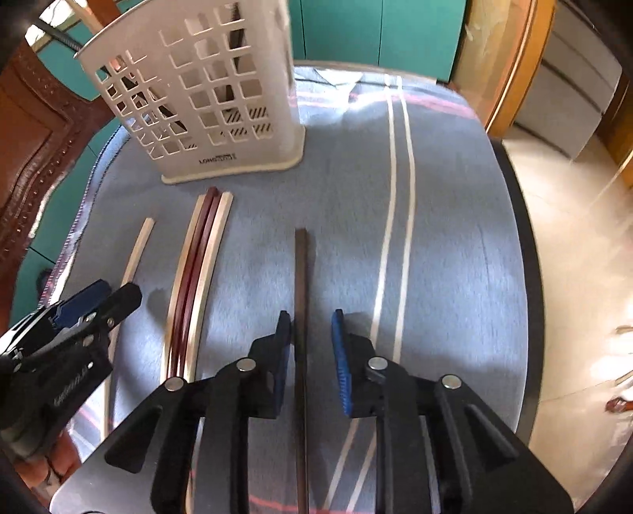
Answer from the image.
greater camera distance (point column 288, row 428, point column 369, row 237):
point column 369, row 237
sensor-to-point column 487, row 91 distance (millimetres):
601
point column 169, row 124 or point column 311, row 413 in front:
point column 311, row 413
point column 353, row 305 camera range (millimetres):
130
measured depth of point column 303, row 297 (millimetres):
134
